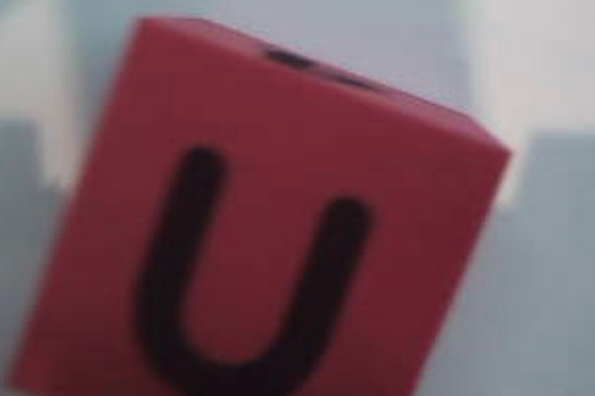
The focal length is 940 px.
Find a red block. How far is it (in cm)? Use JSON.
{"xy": [276, 214], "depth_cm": 11.8}
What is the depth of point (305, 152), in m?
0.117
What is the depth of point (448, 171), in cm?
11.6
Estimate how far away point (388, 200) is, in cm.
11.7
